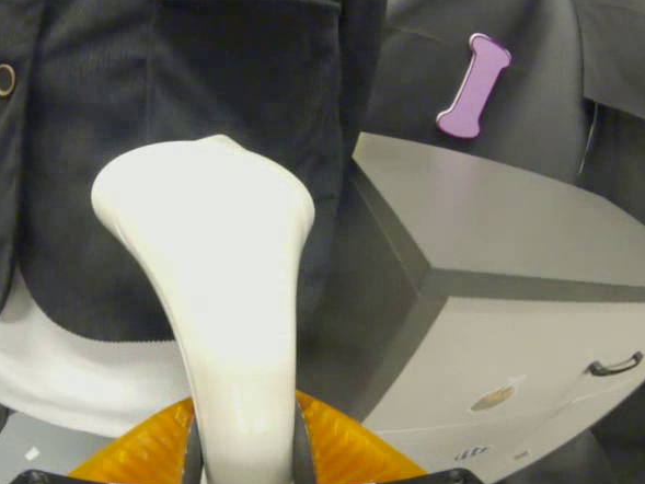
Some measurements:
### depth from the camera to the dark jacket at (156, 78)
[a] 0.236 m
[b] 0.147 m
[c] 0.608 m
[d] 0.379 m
b

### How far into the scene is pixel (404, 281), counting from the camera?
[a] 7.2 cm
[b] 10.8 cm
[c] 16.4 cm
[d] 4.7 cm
c

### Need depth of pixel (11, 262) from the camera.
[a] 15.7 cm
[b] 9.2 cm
a

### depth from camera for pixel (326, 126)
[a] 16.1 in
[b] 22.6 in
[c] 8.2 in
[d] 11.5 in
c

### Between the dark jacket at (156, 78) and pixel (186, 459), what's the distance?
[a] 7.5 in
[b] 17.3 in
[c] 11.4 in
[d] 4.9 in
a

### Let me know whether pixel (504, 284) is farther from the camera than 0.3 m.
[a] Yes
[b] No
b

